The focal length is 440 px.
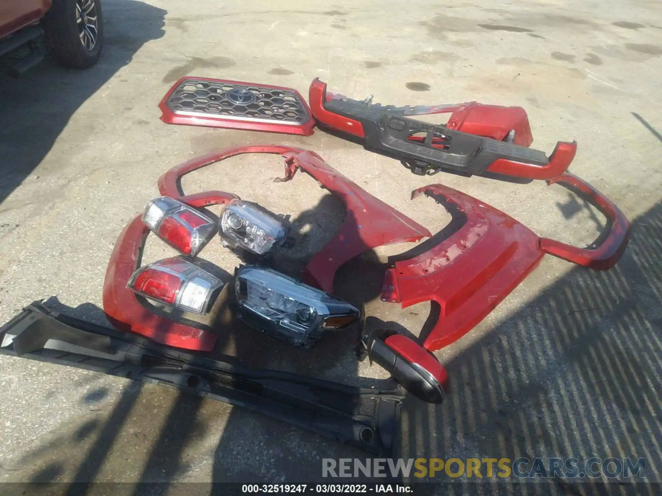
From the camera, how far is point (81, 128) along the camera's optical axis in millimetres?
4129

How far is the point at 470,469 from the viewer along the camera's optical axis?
1982 mm

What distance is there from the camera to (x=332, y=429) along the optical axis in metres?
1.99

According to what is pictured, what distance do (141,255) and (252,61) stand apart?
4094 mm

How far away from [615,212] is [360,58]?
14.0 feet

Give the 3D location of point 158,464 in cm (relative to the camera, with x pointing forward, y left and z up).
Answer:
(188, 74, -93)

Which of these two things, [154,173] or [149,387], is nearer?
[149,387]

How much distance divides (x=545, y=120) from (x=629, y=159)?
1.03m

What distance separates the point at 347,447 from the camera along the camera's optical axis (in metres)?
2.00

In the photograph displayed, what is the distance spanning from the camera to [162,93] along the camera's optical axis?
4.90 m

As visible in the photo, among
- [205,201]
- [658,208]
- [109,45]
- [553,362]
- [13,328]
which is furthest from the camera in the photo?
[109,45]

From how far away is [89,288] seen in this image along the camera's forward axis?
2607 millimetres

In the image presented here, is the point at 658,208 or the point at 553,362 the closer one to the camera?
the point at 553,362

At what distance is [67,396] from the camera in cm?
208

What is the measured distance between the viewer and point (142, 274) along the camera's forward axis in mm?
2414

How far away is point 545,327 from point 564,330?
0.11 meters

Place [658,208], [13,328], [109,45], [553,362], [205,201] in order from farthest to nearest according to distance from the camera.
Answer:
[109,45] > [658,208] > [205,201] > [553,362] > [13,328]

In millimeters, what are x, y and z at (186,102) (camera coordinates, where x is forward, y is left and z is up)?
(4465, 1465, 1476)

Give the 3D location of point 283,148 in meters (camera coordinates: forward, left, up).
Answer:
(3.92, 0.42, 0.88)

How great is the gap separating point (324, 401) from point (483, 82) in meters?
5.34

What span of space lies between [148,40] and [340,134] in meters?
3.72

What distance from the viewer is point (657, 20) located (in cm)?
995

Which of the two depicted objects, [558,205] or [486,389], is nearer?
[486,389]
